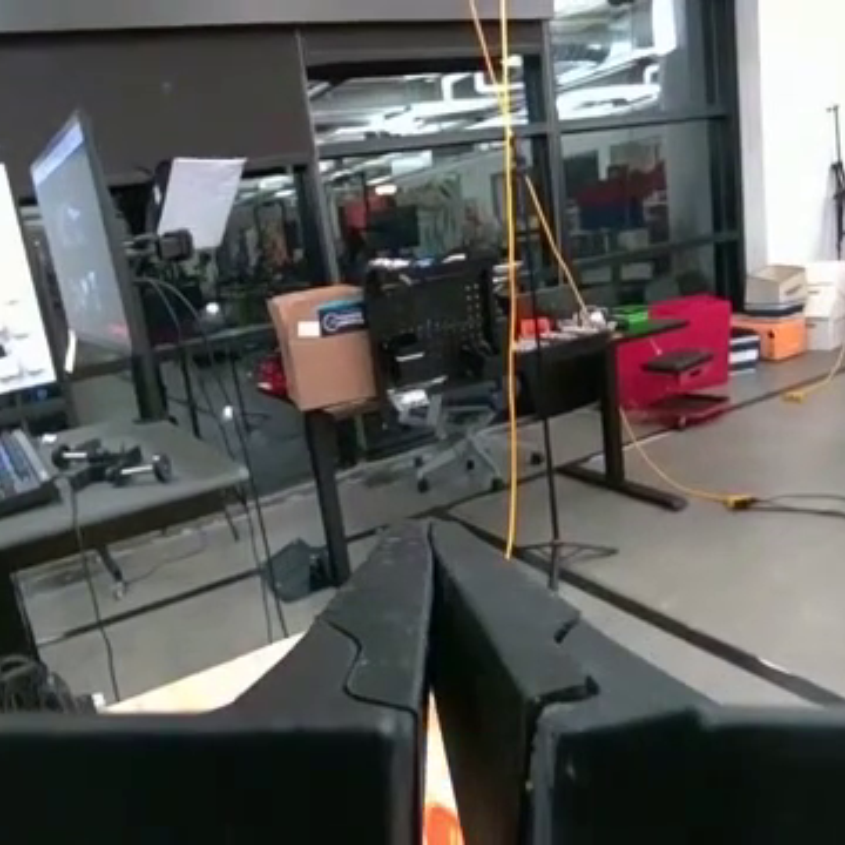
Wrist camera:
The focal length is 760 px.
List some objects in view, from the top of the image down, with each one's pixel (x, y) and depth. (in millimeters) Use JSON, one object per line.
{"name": "white paper sheet", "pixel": [203, 191], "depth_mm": 3115}
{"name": "cardboard box", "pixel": [768, 285], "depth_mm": 4977}
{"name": "computer monitor", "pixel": [102, 306], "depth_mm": 1152}
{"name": "red box", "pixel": [707, 318], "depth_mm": 4308}
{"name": "office chair", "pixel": [430, 325], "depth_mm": 2447}
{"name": "cardboard box", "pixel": [322, 336], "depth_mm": 2422}
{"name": "orange storage box", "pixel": [780, 339], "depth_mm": 4882}

